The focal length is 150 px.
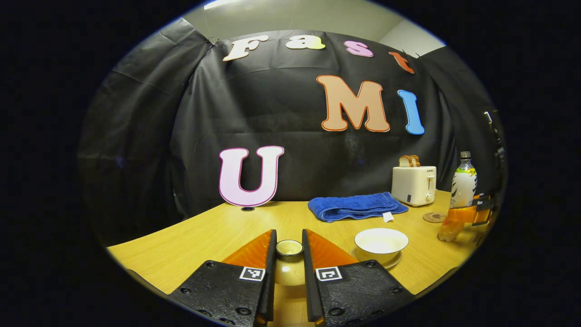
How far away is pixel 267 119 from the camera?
0.64 m

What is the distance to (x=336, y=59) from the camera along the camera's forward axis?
0.57m

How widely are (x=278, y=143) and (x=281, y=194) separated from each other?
267 millimetres

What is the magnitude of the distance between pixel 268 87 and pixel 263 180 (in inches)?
19.93

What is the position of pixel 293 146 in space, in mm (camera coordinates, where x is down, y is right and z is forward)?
(-103, 13, 643)

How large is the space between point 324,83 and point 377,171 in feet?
1.77

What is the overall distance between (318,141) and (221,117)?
48.5 centimetres

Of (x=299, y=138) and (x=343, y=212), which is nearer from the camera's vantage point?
(x=343, y=212)

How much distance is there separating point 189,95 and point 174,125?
203mm

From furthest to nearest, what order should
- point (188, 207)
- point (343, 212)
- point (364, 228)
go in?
1. point (188, 207)
2. point (343, 212)
3. point (364, 228)

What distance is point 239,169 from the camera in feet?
2.05

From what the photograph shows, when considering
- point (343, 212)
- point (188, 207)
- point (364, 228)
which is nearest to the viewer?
point (364, 228)

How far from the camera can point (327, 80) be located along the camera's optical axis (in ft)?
1.81

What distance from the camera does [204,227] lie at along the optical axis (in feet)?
1.07

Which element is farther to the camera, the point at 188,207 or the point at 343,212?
the point at 188,207

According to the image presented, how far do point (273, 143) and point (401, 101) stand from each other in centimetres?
77.0

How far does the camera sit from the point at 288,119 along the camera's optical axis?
62.8 centimetres

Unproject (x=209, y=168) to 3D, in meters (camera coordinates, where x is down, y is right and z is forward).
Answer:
(0.008, -0.379, 0.599)

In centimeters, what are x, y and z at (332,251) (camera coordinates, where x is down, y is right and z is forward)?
(7.9, 3.4, 9.8)

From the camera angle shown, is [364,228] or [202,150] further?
[202,150]

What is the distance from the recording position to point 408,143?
0.59 meters

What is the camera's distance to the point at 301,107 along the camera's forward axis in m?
0.61

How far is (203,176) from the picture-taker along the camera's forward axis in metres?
0.59
